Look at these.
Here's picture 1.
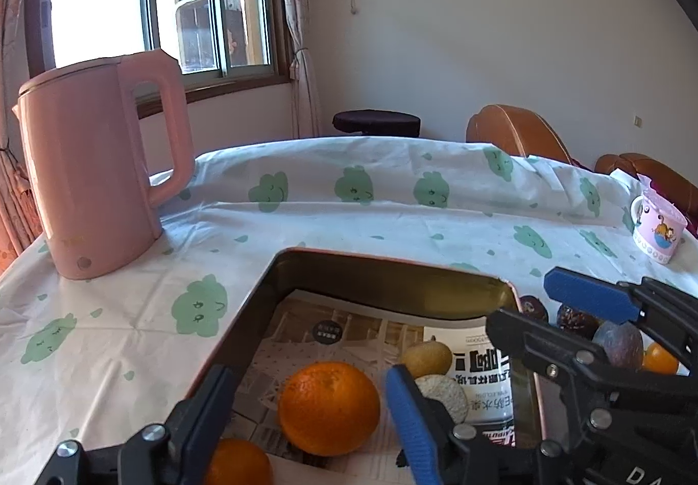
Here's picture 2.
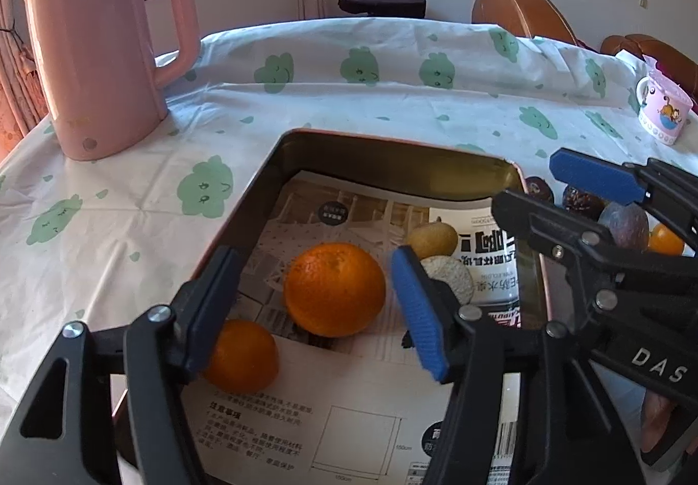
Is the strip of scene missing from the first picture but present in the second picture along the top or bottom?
bottom
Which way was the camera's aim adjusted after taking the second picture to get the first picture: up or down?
up
